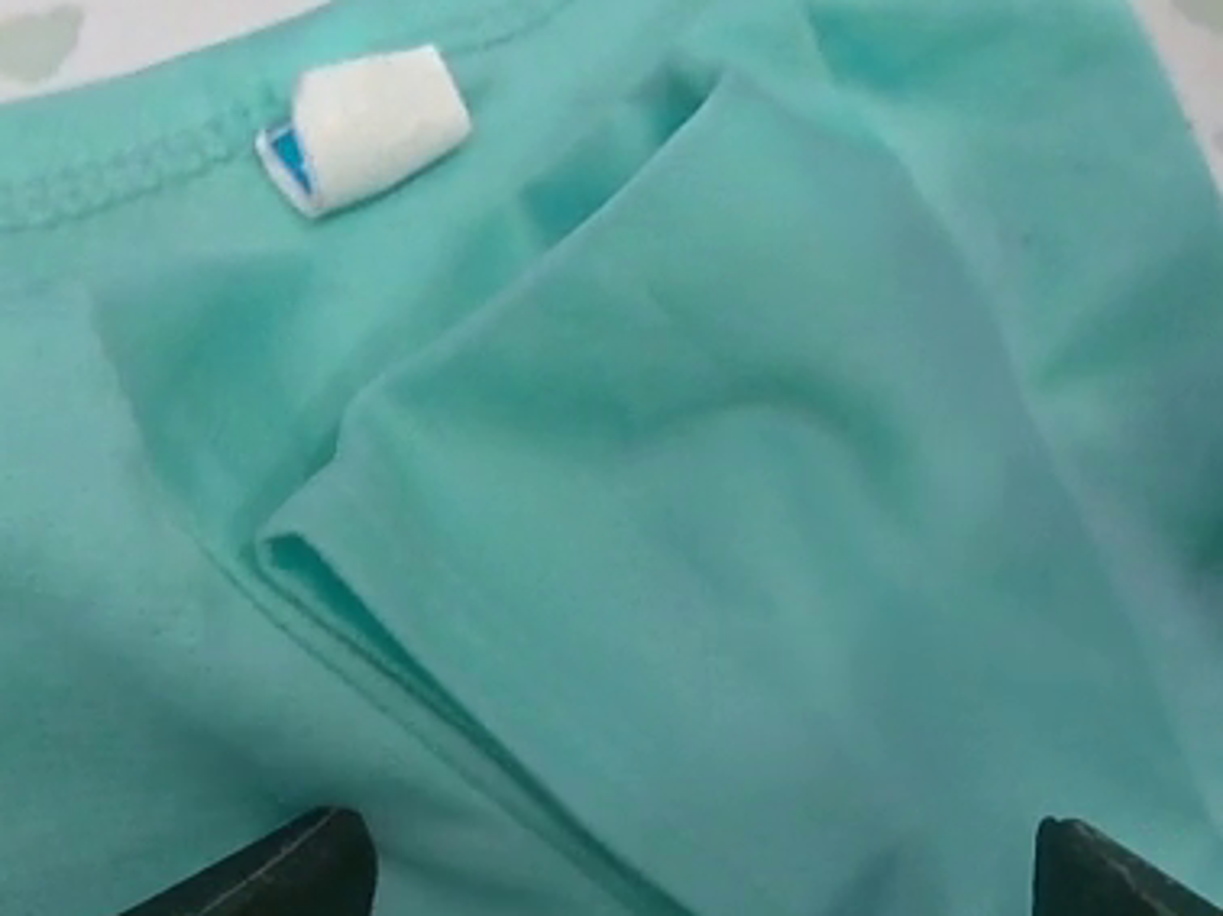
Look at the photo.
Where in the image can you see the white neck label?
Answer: (373, 121)
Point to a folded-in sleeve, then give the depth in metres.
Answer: (681, 558), 0.166 m
